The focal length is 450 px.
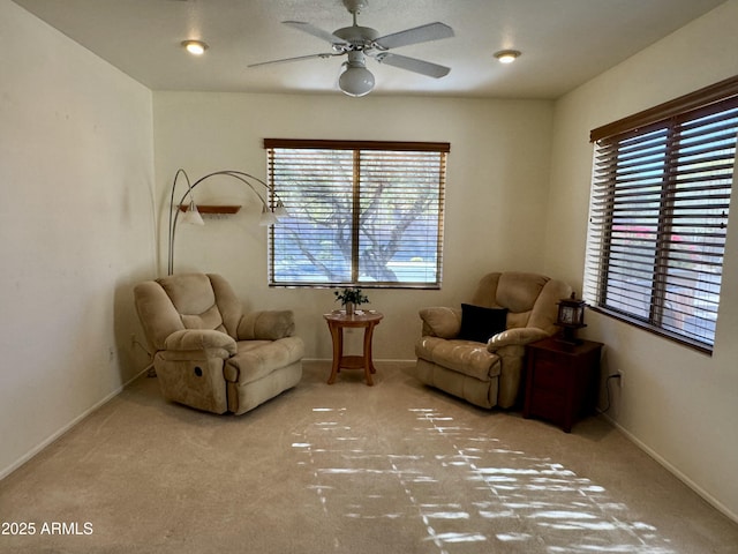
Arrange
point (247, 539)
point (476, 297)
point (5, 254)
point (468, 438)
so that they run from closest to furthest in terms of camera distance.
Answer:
1. point (247, 539)
2. point (5, 254)
3. point (468, 438)
4. point (476, 297)

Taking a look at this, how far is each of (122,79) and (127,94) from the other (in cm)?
13

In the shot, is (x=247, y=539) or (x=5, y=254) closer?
(x=247, y=539)

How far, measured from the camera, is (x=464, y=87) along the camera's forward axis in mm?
3973

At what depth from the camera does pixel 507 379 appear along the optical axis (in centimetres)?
338

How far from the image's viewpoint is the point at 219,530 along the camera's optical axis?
207 cm

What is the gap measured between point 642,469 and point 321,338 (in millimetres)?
2891

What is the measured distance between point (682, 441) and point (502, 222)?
247 cm

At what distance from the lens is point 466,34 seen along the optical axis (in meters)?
2.81

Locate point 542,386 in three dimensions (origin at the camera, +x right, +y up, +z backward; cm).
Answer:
(126, -79, -325)

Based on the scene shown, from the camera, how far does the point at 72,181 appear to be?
3049 mm

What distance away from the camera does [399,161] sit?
14.5 ft

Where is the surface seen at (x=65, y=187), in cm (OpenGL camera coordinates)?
(-201, 59, -297)

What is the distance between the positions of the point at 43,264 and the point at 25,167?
582mm

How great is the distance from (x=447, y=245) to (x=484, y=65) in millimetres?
1707

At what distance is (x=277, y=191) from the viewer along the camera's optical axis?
442 centimetres

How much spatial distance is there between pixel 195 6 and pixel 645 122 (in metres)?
2.86

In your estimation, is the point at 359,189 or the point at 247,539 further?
the point at 359,189

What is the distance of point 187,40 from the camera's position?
2.97m

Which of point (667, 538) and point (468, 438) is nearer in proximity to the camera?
point (667, 538)

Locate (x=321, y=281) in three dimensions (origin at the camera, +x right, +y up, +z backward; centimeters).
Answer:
(-48, -4, -454)

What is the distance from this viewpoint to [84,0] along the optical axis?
243cm

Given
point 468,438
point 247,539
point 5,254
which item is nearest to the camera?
point 247,539
